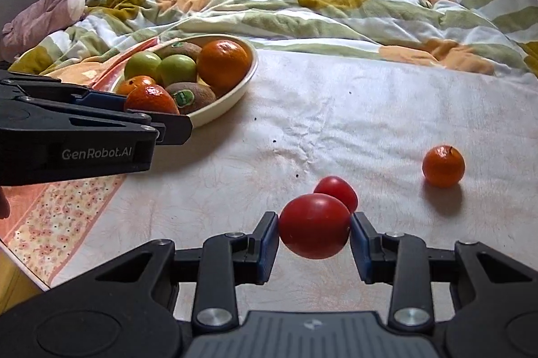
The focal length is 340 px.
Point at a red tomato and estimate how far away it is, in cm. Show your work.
Pixel: (314, 226)
Endpoints: (314, 193), (314, 259)
Size in pixels = 259 - 193 = 66 px
Real size ~ 2.7 cm
Depth = focal length * real size / size in pixels = 340 * 2.7 / 66 = 13.9 cm
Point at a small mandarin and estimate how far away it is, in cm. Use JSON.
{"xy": [443, 166], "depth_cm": 26.4}
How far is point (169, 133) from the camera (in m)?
0.17
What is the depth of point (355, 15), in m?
0.90
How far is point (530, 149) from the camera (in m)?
0.30
